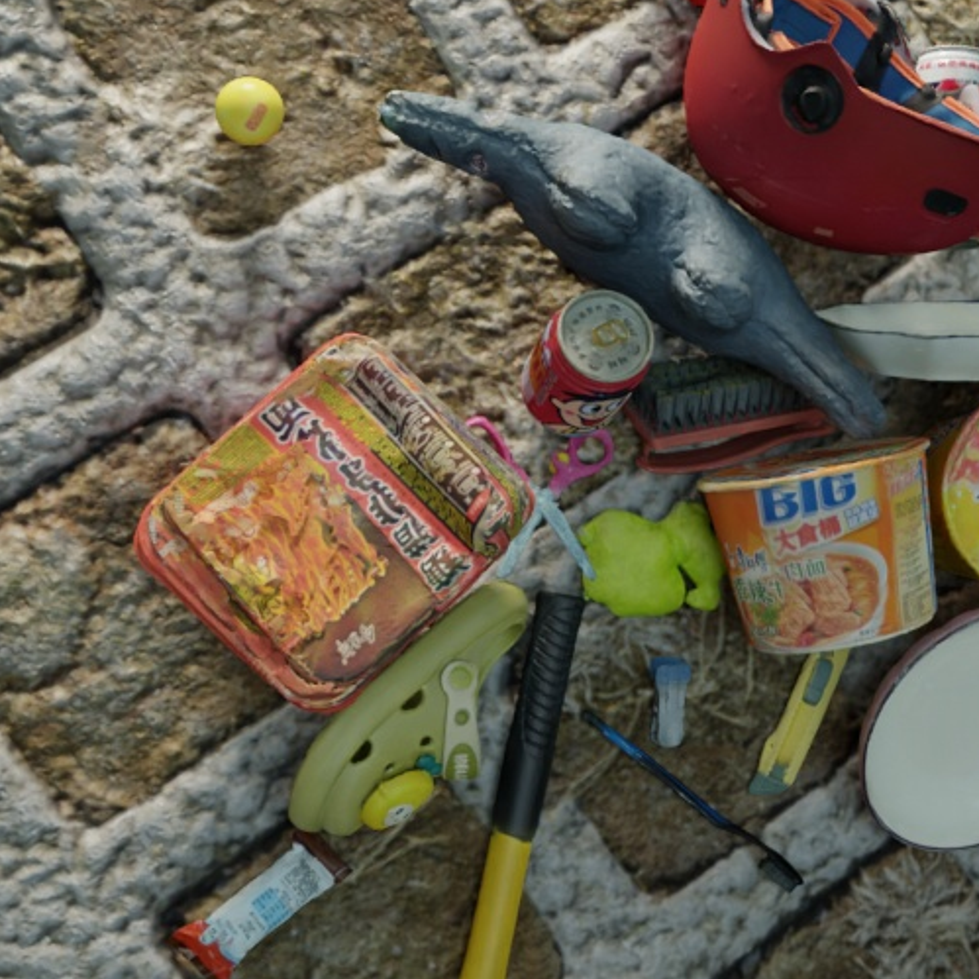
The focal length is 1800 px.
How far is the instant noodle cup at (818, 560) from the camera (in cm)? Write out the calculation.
Opposite edges: (705, 504), (929, 504)
Real size across the line of sight: about 14.2 cm
Size in the image = 929 - 705 = 224 px
Distance = focal length * real size / size in the image = 1800 * 14.2 / 224 = 114.1 cm
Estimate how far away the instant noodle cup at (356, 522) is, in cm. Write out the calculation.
Opposite edges: (447, 406), (218, 638)
Real size across the line of sight: about 19.2 cm
Size in the image = sqrt((447 - 218)^2 + (638 - 406)^2) = 326 px
Distance = focal length * real size / size in the image = 1800 * 19.2 / 326 = 106.0 cm
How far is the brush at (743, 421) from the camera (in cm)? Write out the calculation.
Opposite edges: (638, 460), (836, 428)
Real size across the line of sight: about 13.0 cm
Size in the image = sqrt((836 - 638)^2 + (460 - 428)^2) = 201 px
Distance = focal length * real size / size in the image = 1800 * 13.0 / 201 = 116.4 cm
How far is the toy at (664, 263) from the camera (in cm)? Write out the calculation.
Opposite edges: (379, 103), (882, 404)
Real size across the line of sight: about 36.3 cm
Size in the image = sqrt((882 - 379)^2 + (404 - 103)^2) = 586 px
Distance = focal length * real size / size in the image = 1800 * 36.3 / 586 = 111.5 cm
